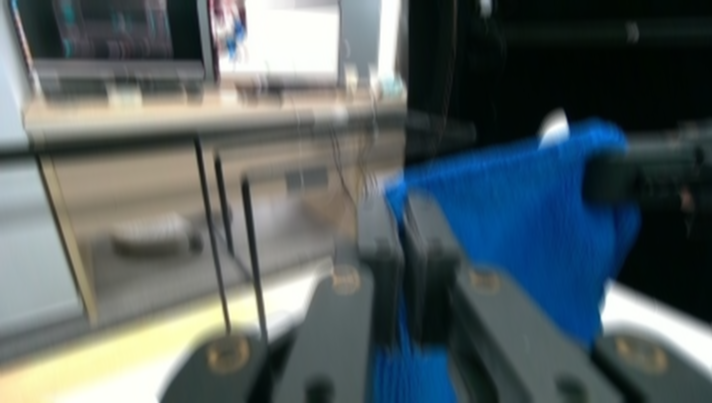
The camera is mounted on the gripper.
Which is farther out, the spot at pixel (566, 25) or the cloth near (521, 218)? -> The spot at pixel (566, 25)
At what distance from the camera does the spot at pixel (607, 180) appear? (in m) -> 0.148 m
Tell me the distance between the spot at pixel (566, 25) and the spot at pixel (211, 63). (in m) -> 1.423 m
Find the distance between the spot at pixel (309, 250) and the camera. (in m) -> 1.783 m
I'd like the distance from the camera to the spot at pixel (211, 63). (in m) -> 1.639 m
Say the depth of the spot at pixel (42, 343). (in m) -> 1.163 m
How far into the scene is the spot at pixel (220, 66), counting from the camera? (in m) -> 1.572 m
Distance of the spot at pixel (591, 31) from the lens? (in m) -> 1.094 m
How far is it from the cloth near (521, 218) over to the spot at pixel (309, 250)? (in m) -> 1.669 m
